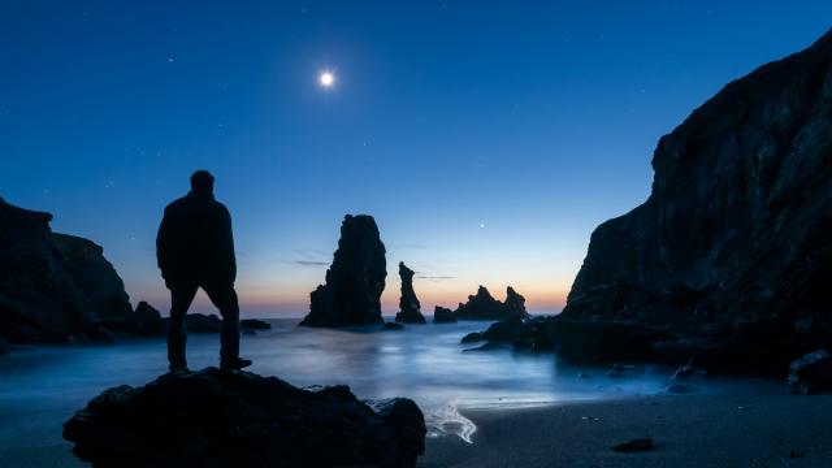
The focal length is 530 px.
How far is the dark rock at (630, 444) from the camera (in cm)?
464.5
